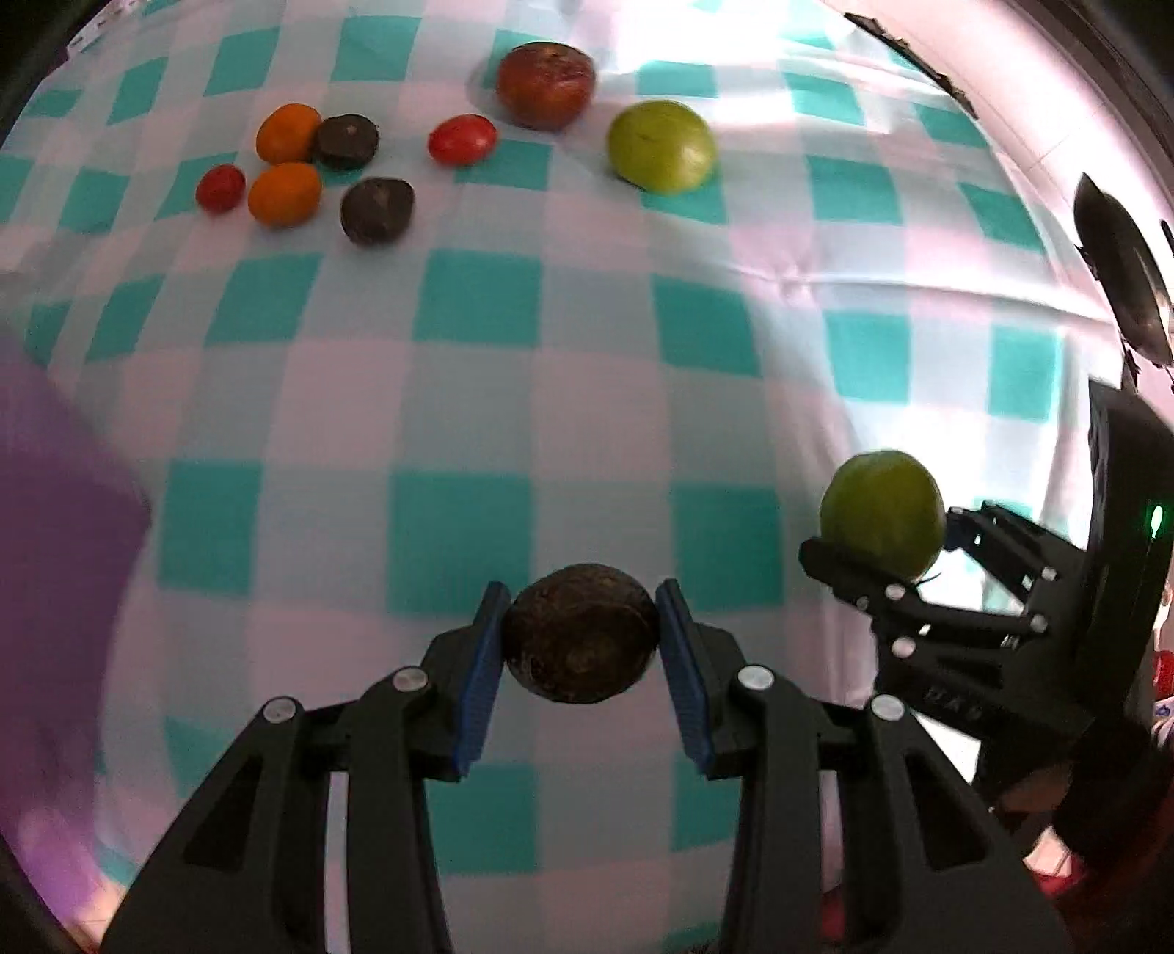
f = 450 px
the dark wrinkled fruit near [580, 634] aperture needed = 1.5 in.
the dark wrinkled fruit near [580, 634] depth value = 3.8 in.
